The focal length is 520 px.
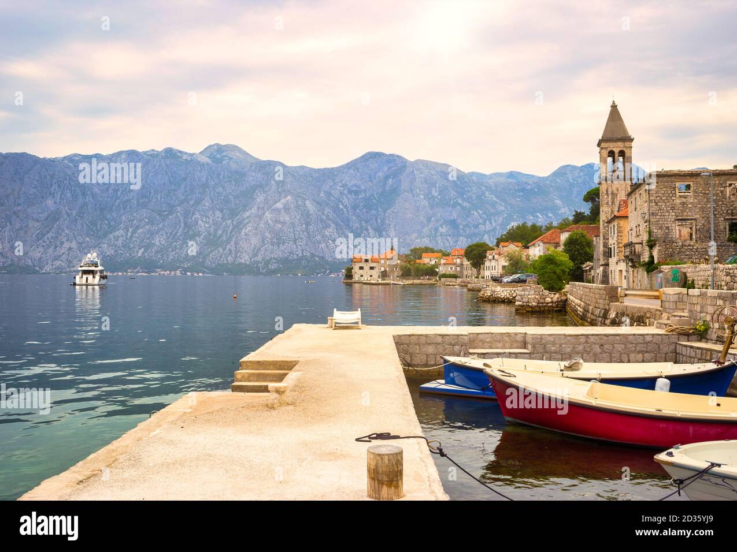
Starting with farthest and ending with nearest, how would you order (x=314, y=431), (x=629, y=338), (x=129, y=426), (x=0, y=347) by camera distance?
(x=0, y=347), (x=629, y=338), (x=129, y=426), (x=314, y=431)

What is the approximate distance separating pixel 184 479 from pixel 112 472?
118 cm

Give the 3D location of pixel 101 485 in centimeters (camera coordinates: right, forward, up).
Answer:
(-344, 674, -270)

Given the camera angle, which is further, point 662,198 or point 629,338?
point 662,198

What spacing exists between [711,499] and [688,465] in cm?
63

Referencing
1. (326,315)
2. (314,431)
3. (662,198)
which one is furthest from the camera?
(326,315)

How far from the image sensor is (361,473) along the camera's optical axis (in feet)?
23.3

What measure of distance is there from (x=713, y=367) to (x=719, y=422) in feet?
17.4

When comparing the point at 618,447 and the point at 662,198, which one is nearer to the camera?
the point at 618,447

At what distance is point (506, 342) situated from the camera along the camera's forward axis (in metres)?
23.1

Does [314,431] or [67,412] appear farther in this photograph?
[67,412]

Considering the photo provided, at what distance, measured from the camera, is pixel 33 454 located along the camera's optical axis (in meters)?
14.8

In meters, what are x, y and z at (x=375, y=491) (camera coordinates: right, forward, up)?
(0.08, 6.19, -2.54)

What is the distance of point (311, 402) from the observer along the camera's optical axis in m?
11.3

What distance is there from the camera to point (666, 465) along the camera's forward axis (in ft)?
28.8

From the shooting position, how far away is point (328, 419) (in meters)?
9.99

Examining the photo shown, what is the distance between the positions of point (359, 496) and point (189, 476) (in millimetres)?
2392

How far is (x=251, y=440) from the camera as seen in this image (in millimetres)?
8765

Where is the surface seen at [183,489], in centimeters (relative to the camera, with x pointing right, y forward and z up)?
(-230, 651, -266)

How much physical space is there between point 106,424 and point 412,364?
11923mm

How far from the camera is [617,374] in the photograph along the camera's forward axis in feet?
56.2

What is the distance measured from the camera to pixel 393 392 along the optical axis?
12096 millimetres

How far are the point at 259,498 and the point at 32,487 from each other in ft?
31.3
